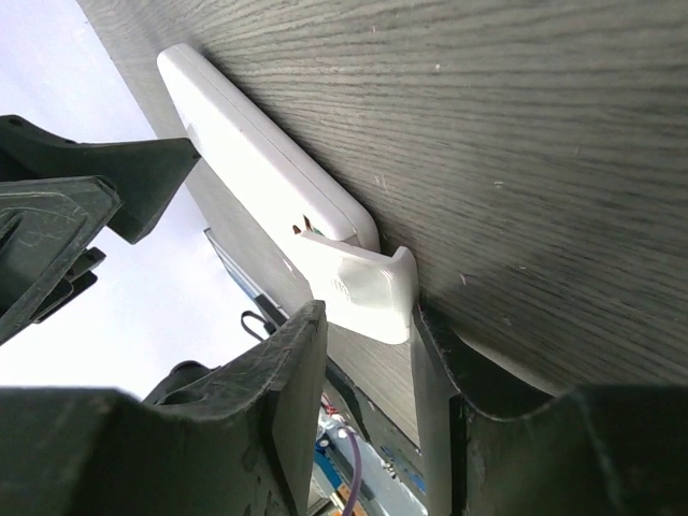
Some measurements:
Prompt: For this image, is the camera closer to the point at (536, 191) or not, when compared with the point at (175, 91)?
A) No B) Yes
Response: B

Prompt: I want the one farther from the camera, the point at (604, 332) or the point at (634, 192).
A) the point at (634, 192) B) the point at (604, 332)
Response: B

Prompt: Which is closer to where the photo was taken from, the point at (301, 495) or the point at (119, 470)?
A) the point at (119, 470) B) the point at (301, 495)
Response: A

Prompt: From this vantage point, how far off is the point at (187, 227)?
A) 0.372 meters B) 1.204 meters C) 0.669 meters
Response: C

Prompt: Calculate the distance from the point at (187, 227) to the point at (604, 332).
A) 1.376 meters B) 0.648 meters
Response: B

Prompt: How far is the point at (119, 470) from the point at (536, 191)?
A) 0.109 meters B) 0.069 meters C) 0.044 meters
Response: B

